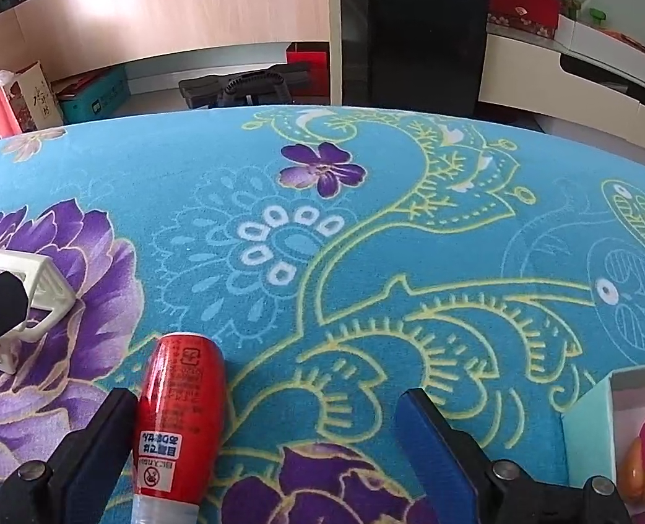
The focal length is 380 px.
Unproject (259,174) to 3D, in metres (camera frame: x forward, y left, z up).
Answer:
(0.187, 0.031, 0.045)

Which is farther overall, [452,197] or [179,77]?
[179,77]

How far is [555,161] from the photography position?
207 mm

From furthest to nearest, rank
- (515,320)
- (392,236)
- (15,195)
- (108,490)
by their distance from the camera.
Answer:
(15,195)
(392,236)
(515,320)
(108,490)

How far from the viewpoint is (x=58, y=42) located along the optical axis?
100.3 cm

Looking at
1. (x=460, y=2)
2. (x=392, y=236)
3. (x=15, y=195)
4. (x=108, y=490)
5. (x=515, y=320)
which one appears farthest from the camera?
(x=460, y=2)

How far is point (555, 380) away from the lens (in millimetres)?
120

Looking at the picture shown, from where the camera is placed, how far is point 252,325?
0.436 ft

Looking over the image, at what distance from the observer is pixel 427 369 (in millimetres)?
123

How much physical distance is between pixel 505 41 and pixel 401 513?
1.178m

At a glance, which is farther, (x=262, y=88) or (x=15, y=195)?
(x=262, y=88)

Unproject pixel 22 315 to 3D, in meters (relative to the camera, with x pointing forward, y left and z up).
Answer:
(0.097, 0.100, -0.017)

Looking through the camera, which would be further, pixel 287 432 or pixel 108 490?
pixel 287 432

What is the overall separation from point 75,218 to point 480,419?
0.213 metres

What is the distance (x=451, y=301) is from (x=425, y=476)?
2.76 inches

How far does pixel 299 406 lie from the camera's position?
11.5 cm

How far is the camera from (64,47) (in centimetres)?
102.2

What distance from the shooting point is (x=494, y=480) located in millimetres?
69

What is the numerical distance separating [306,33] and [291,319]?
120.4 cm

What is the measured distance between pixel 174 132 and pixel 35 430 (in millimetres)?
197

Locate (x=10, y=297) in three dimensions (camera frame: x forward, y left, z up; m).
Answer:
(0.092, 0.100, -0.010)

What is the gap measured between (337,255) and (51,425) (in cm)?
13.0

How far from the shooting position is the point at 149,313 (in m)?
0.136
